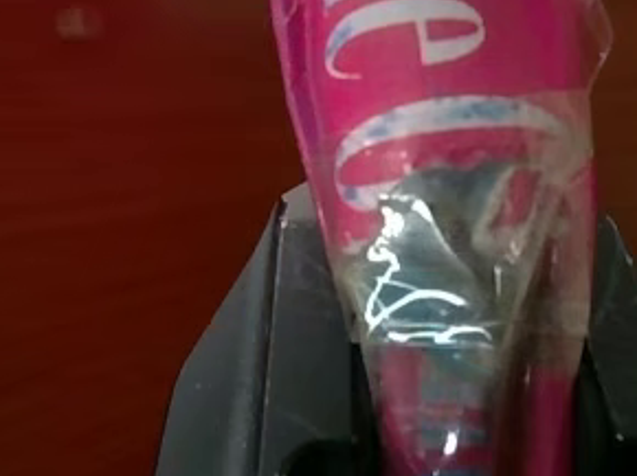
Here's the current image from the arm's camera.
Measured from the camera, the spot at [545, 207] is 0.062 metres away.
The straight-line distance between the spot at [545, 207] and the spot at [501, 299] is 0.008 metres.
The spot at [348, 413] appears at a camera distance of 0.062 metres.
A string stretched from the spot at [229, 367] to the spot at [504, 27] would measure 0.033 metres.
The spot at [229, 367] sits 0.069 metres from the camera.
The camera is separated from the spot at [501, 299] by 0.061 metres.
